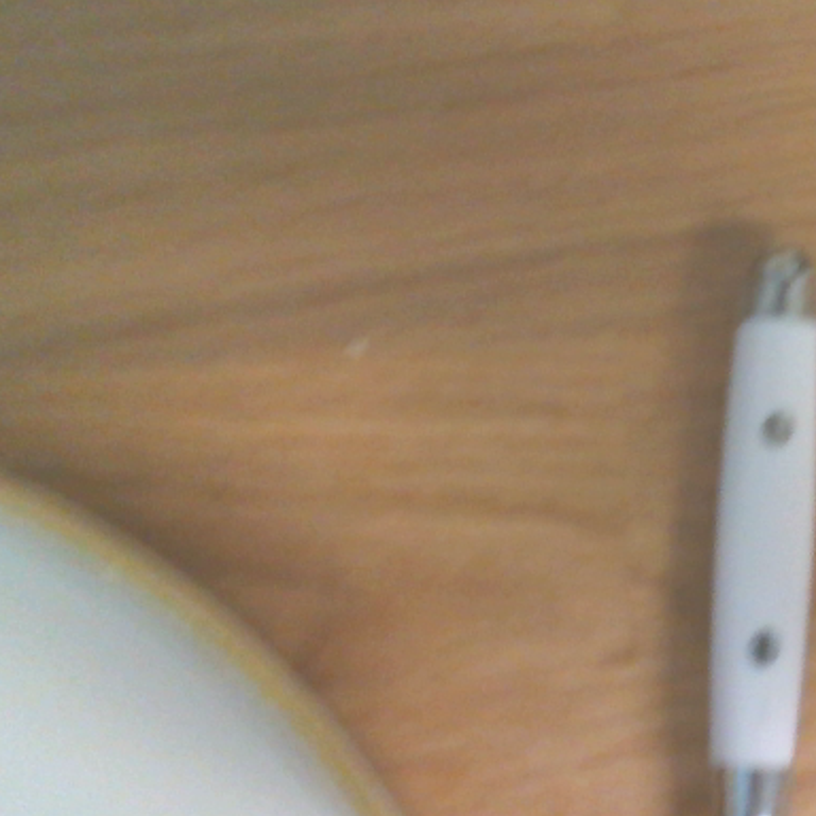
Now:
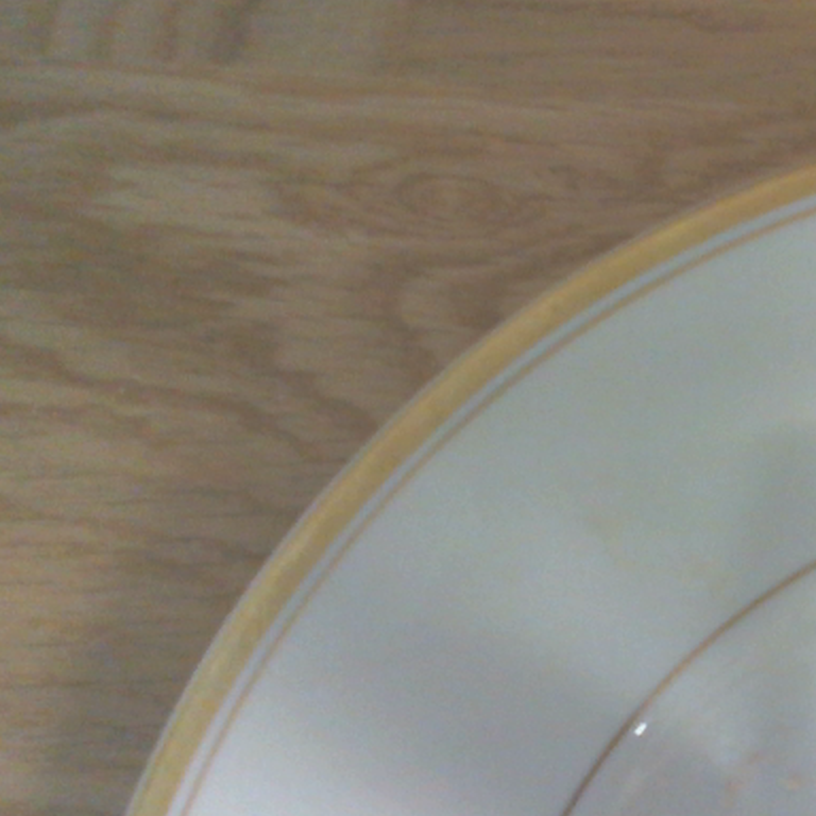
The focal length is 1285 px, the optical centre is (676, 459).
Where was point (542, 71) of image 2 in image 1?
out of view
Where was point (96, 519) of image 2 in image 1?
out of view
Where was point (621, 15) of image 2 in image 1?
out of view
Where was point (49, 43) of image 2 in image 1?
out of view
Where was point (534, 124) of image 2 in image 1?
out of view
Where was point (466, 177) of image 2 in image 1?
out of view
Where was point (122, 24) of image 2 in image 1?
out of view
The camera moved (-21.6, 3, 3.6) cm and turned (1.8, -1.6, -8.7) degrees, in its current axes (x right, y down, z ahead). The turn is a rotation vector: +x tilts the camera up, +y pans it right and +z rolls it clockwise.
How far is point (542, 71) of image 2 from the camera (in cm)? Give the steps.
Match in image 1: out of view, so can't triangulate
Estimated depth ≈ 17.6 cm
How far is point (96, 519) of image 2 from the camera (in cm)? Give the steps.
Match in image 1: out of view, so can't triangulate
Estimated depth ≈ 16.9 cm
